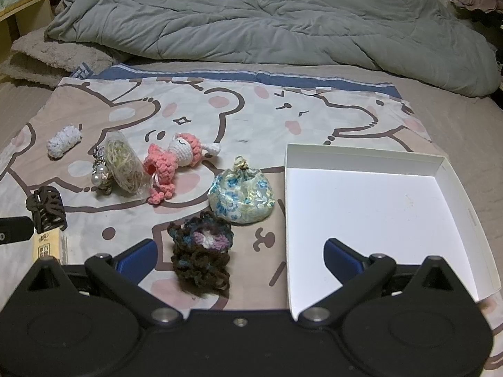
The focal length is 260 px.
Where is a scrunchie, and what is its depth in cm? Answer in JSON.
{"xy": [202, 250], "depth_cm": 26.3}
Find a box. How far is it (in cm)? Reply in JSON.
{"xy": [375, 207], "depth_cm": 35.8}
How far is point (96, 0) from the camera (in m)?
0.576
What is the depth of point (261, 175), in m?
0.367
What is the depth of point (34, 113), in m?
0.547
